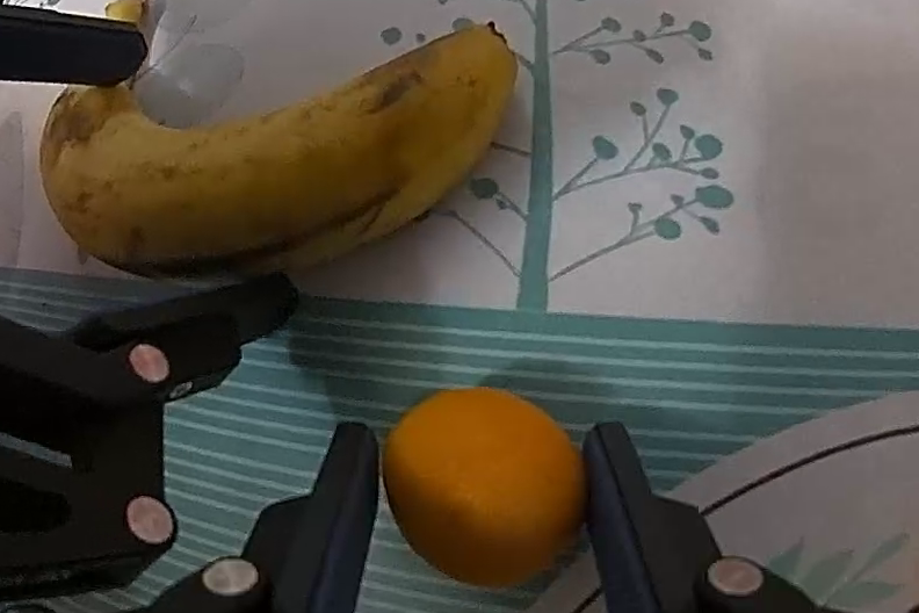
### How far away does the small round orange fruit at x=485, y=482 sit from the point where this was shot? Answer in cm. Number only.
10.6

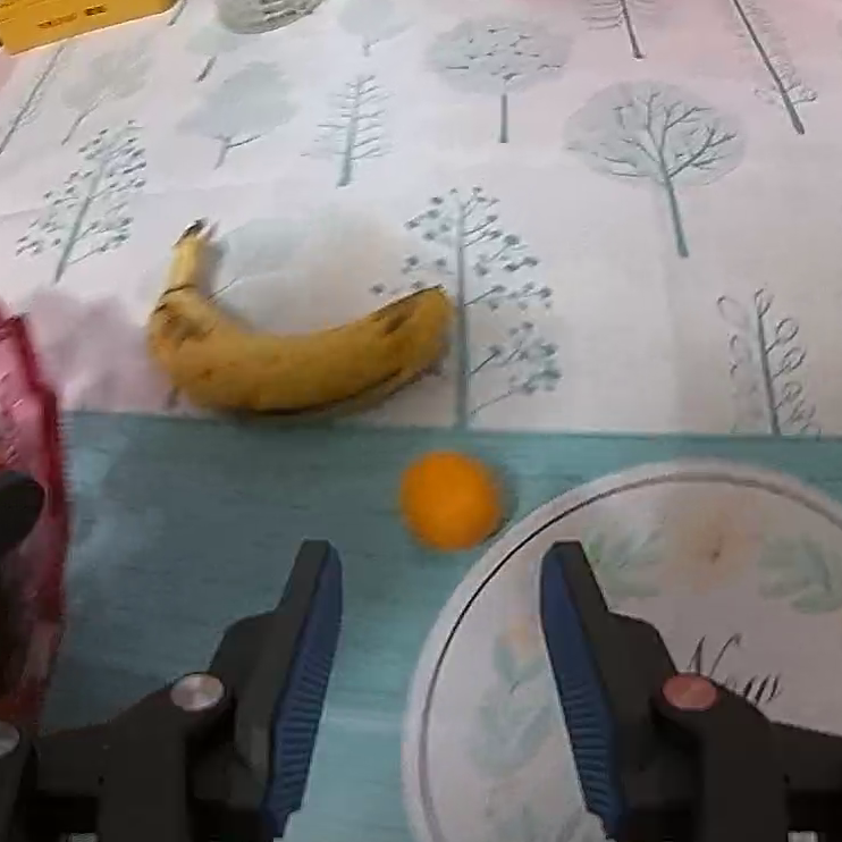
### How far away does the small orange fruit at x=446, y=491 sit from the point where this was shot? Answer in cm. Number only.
23.2

